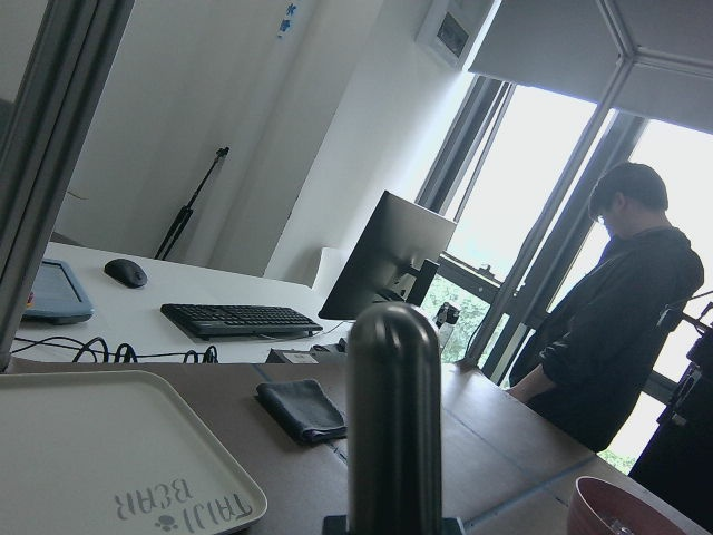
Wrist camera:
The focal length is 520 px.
**Question:** Which is nearer to the camera, would you say: point x=121, y=496 or point x=621, y=73? Tell me briefly.
**Answer:** point x=121, y=496

**Question:** How far does point x=334, y=96 sit from point x=621, y=73? Tell me briefly.
**Answer:** They're about 142.1 cm apart.

**Question:** Depth reading at point x=194, y=322? Tell me briefly.
**Answer:** The depth is 110.1 cm.

**Question:** Where along the depth axis is point x=220, y=329, counting from the camera? Tell me briefly.
**Answer:** I'd estimate 113.5 cm.

